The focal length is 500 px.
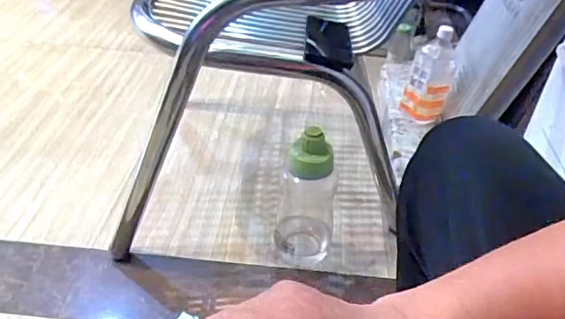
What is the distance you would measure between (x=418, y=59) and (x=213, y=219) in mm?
585

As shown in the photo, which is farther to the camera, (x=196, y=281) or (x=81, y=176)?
(x=81, y=176)

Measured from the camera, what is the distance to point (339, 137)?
1286mm

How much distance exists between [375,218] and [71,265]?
59.8 centimetres

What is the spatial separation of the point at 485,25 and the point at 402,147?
0.363 m

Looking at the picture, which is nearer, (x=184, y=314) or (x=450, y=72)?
(x=184, y=314)

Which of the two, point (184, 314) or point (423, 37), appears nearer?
point (184, 314)

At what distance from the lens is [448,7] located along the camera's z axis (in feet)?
6.618

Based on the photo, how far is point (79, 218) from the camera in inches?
40.37

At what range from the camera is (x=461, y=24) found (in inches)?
79.81

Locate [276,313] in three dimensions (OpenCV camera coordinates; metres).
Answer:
(-0.003, 0.074, 0.241)

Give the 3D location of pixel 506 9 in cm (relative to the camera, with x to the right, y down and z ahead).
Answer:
(49.8, -33.3, 110.7)

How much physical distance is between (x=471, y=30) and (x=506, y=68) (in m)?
0.299

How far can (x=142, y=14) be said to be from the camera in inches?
30.23

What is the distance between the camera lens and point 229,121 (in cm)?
127.0

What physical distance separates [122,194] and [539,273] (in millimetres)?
876

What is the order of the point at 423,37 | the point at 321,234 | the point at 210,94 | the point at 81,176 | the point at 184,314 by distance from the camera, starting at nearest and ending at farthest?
the point at 184,314, the point at 321,234, the point at 81,176, the point at 210,94, the point at 423,37

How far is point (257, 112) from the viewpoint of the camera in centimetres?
131.7

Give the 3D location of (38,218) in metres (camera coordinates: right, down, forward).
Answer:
(-0.498, 0.119, 1.035)

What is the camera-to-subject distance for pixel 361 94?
2.623ft

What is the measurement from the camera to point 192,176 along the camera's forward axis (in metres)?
1.122

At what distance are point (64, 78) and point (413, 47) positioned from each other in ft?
3.802

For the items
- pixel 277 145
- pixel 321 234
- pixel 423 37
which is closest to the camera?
pixel 321 234
